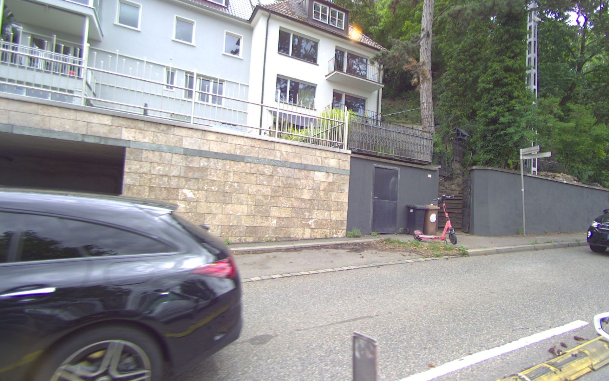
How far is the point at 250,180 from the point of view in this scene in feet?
25.7

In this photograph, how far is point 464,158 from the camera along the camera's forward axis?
1493 centimetres

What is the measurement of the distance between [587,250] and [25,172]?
61.2 ft

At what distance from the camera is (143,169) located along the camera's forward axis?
676 cm

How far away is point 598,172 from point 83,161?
23.2m

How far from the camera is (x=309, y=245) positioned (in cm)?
777

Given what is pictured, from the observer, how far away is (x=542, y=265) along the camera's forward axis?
647cm

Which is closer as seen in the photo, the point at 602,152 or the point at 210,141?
the point at 210,141

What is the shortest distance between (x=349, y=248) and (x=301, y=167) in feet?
8.03

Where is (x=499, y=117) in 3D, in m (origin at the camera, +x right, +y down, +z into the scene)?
(6.97, -2.61, 11.32)

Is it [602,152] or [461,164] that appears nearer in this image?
[461,164]

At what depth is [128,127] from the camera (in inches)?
263

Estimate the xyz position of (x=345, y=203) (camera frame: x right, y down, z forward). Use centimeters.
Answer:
(111, 32, 909)

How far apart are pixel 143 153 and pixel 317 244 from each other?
447cm

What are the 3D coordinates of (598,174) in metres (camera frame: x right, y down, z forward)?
(15.74, -0.94, 16.88)

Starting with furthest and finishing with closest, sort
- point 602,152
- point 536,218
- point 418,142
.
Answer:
point 602,152 → point 536,218 → point 418,142

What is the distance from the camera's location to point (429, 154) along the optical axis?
13.2 metres

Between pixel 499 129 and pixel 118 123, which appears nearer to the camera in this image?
pixel 118 123

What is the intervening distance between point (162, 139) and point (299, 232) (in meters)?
3.99

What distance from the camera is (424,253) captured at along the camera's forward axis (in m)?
7.11

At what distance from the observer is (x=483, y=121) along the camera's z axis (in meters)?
12.1

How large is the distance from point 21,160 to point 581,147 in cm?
2372

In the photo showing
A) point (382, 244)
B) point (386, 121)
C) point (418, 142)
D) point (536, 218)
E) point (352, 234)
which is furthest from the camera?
point (536, 218)
